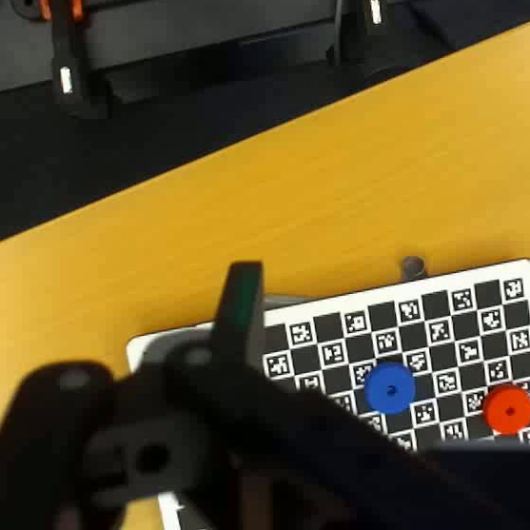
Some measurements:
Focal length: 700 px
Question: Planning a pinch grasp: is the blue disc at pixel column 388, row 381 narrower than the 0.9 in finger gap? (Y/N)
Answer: N

